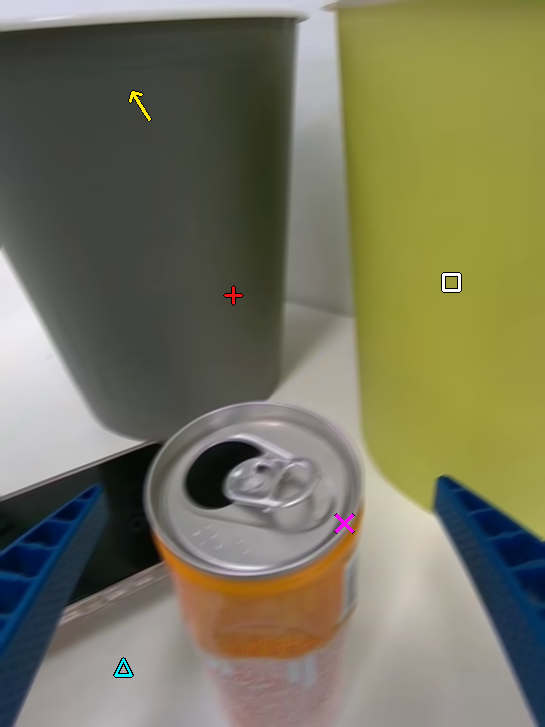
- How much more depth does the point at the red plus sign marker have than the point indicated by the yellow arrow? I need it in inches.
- Something like 3.3in.
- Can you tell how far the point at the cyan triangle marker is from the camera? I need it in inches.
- 7.6in.
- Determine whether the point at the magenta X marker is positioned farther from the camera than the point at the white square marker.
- no
